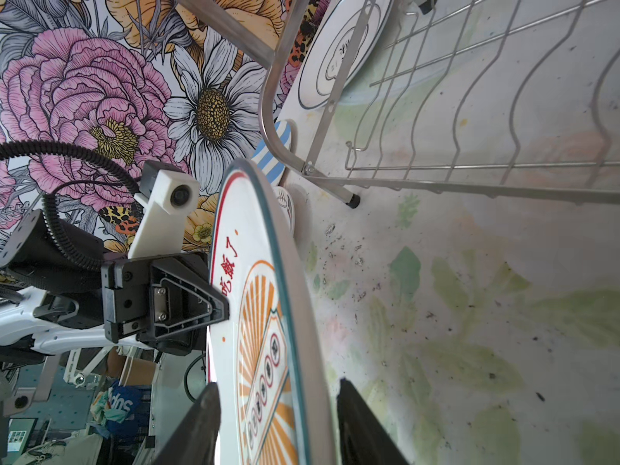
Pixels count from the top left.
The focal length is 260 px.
point (525, 437) camera distance: 6.4 inches
point (578, 366) camera distance: 6.2 inches
camera-to-point (164, 213) distance: 8.6 inches
